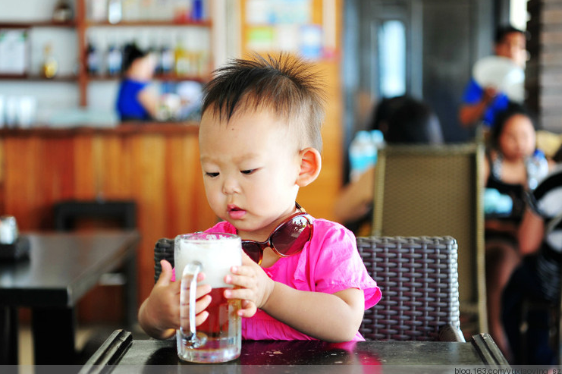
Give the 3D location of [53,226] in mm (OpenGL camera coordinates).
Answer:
(-1421, -246, -3950)

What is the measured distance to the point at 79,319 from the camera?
3988 mm

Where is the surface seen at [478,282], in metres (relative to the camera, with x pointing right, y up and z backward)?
(0.68, -0.33, -2.20)

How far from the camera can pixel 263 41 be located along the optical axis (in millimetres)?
5953

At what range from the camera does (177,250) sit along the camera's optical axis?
72cm

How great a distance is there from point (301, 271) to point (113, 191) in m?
3.27

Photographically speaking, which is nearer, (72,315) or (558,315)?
(72,315)

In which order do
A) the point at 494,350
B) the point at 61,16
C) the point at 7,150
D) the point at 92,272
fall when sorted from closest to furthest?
the point at 494,350, the point at 92,272, the point at 7,150, the point at 61,16

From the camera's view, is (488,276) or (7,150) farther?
(7,150)

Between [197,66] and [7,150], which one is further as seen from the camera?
[197,66]

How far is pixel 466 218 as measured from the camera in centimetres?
223

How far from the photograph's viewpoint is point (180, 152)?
3.99 meters

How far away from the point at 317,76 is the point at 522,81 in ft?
11.1

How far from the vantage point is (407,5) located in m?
5.82

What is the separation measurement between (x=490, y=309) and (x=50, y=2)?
501cm

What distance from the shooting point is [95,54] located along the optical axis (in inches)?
229

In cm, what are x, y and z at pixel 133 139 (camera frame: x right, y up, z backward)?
(-93, 30, -398)

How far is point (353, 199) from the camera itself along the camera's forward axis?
2.60 metres

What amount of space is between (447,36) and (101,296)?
152 inches

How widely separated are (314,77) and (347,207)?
167 centimetres

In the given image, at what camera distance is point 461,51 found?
5853mm

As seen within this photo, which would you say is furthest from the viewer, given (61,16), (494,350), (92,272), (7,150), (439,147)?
(61,16)

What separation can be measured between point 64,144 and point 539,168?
2744 mm
